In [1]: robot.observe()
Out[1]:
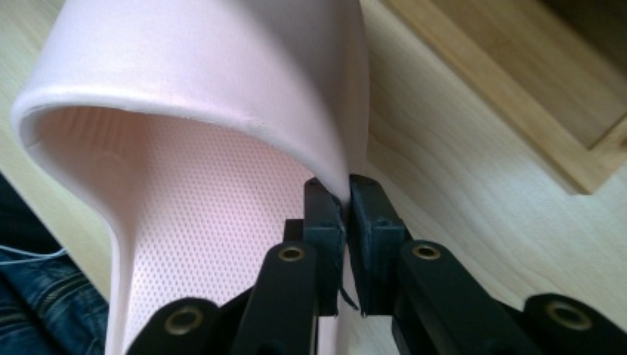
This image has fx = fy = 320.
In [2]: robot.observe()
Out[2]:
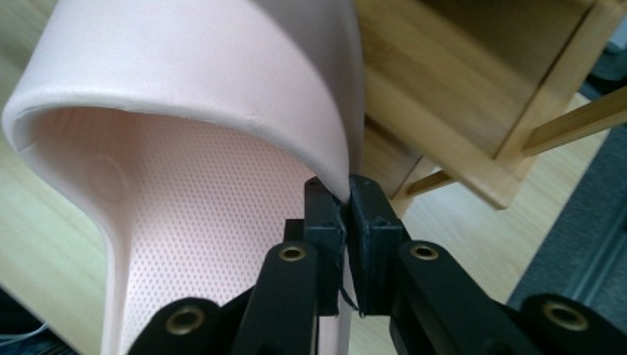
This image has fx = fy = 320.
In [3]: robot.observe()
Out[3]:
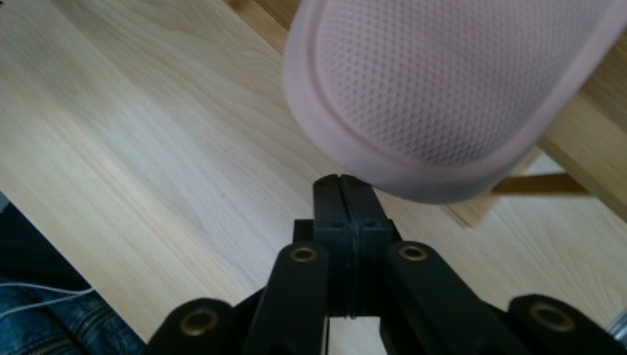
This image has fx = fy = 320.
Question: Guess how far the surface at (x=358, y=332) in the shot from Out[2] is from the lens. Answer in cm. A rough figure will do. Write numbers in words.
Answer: Thirty-five centimetres

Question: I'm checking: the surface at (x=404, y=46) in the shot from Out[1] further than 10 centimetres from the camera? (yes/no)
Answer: Yes

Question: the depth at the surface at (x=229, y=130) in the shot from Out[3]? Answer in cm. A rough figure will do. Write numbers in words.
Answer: Thirty-two centimetres

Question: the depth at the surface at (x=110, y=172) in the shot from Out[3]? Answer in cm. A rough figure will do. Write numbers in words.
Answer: Thirty-three centimetres

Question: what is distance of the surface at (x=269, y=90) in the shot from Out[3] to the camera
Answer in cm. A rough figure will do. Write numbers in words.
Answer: Thirty-two centimetres

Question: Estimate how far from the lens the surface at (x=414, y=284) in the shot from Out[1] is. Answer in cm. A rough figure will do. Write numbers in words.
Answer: Six centimetres

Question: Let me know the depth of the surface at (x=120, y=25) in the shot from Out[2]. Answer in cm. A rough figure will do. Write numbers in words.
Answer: Eight centimetres

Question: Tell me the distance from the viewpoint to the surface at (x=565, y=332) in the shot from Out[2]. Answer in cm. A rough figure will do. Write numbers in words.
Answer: Five centimetres

